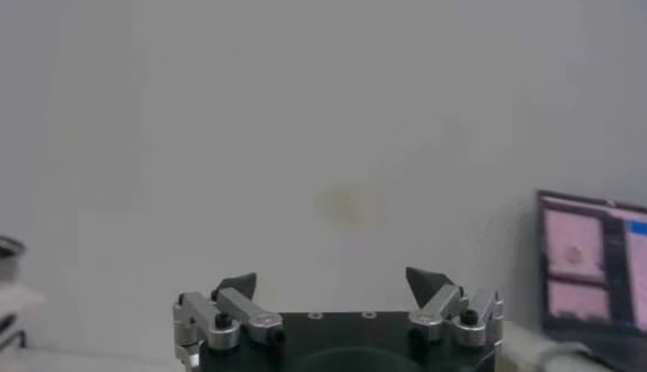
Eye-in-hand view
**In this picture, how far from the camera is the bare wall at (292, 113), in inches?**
27.6 inches

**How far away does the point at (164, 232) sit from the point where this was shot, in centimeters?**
66.2 centimeters

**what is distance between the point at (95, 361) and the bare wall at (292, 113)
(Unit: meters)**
0.549 meters

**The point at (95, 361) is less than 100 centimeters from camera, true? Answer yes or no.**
yes

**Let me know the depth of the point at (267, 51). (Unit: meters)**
0.703 meters

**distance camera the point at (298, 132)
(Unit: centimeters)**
70.0 centimeters

